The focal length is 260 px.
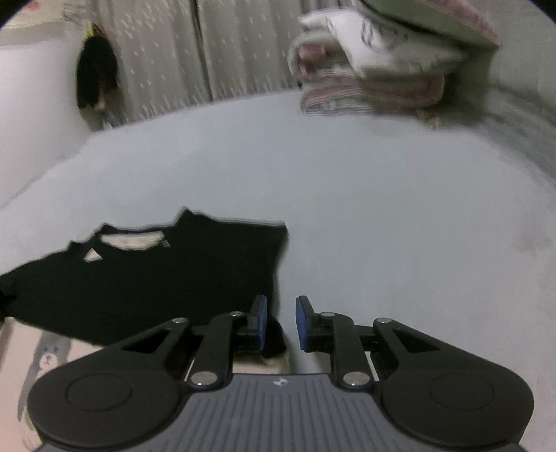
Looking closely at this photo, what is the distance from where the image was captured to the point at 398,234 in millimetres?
250

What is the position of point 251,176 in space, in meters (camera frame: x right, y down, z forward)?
(-0.044, -0.102, 0.398)

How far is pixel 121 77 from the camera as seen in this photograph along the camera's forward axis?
71.37 inches

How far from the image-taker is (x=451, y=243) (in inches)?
8.92

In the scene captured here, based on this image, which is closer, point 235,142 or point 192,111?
point 235,142

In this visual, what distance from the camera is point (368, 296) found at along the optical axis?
19.9 cm

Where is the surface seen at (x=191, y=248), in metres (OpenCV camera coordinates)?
(-0.095, 0.007, 0.269)

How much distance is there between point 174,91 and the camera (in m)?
1.97

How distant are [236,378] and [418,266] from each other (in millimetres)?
209

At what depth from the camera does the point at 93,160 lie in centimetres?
75.5

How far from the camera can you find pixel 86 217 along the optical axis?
39.1 cm

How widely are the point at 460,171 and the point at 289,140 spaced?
1.122ft

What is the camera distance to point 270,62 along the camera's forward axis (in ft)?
6.04

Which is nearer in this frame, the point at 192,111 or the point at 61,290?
the point at 61,290

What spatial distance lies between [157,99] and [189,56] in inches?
20.29

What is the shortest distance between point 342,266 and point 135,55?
2721 mm

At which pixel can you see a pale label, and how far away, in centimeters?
(132, 241), 29.8 centimeters

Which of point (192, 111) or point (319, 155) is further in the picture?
point (192, 111)
